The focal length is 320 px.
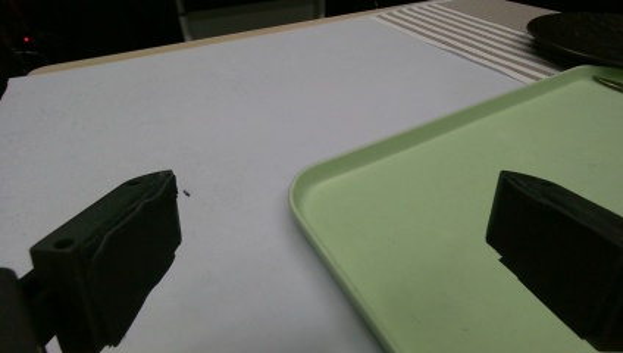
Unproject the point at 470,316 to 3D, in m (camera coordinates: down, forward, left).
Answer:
(0.065, 0.147, -0.074)

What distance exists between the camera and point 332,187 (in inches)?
8.51

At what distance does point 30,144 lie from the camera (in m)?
0.270

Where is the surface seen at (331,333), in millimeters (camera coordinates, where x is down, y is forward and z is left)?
(72, 146, -9)

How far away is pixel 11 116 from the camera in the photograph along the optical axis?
0.308 meters

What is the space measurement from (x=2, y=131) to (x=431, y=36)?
51.4 cm

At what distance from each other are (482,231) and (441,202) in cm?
3.0

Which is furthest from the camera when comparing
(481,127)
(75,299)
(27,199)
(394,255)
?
(481,127)

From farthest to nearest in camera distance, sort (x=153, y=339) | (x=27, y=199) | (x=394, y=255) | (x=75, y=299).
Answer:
(x=27, y=199)
(x=394, y=255)
(x=153, y=339)
(x=75, y=299)

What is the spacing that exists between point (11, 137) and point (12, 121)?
1.31 inches

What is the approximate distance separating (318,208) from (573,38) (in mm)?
425

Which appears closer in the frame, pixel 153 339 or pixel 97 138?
pixel 153 339

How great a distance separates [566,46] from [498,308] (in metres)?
0.378

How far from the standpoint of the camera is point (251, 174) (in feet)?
0.765

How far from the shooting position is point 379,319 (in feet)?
0.483

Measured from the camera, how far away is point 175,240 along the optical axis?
86mm

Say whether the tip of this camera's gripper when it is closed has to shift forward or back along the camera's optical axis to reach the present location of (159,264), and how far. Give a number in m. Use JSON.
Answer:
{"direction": "back", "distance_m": 0.034}

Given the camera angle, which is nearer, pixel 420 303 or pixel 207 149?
pixel 420 303

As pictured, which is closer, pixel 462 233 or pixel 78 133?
pixel 462 233

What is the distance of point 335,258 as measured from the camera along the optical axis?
0.174m

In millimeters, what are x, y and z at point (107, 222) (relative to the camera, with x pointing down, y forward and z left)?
(9, 64, 41)

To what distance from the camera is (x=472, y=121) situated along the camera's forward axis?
0.271 meters

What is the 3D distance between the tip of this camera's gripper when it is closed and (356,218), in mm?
85

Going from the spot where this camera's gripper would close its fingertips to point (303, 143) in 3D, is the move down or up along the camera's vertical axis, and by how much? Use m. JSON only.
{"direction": "up", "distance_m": 0.035}

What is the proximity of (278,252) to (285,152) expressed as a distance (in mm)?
94

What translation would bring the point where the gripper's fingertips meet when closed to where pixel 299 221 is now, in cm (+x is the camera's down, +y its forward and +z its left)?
(1.8, 7.2, 1.7)

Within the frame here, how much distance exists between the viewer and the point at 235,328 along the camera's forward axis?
0.148 metres
